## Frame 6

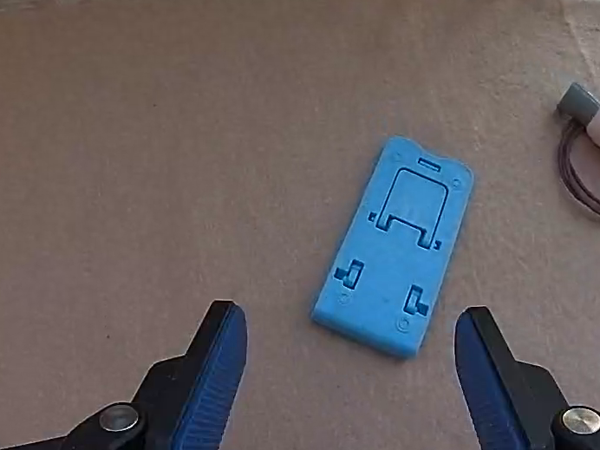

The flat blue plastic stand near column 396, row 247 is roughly 3.7 cm across.
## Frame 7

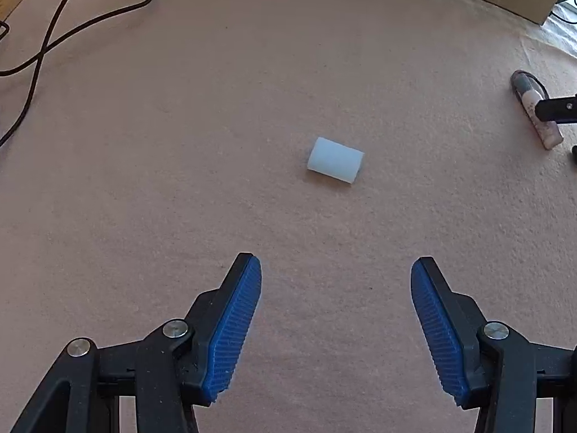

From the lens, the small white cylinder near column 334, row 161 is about 19.5 cm away.
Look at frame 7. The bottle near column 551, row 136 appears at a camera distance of 25.9 cm.
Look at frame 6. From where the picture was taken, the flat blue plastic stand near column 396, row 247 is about 18.0 cm away.
